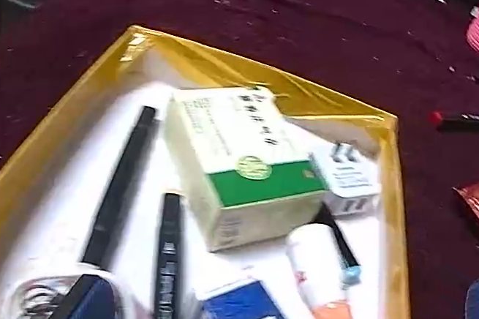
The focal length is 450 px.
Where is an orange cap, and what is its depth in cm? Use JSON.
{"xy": [331, 317], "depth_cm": 23.3}
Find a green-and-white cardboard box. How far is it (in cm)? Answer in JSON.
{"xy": [250, 185], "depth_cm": 24.9}
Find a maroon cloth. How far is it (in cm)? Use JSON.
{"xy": [323, 20], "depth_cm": 55.0}
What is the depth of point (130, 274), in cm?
22.7
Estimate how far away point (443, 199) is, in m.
0.368
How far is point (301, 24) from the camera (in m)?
0.523
